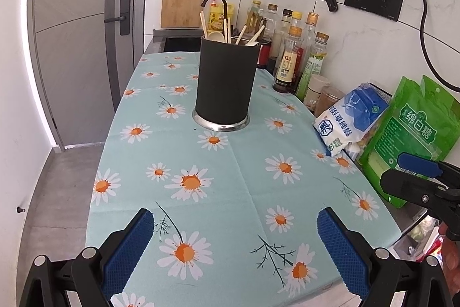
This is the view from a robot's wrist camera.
Identify the one closer to the camera: the spoon or the green sugar bag at (412, 137).
1) the spoon
2) the green sugar bag
Answer: 2
What's the actual width across the black cylindrical utensil holder?
1) 3.9 in
2) 2.4 in
Answer: 1
What's the z-distance of the black cylindrical utensil holder from the camera?
1) 7.0 in
2) 24.8 in
3) 13.2 in
4) 46.5 in
Answer: 3
Who's farther from the camera here, the blue-white salt bag at (349, 121) or the daisy-print table?
1) the blue-white salt bag
2) the daisy-print table
Answer: 1
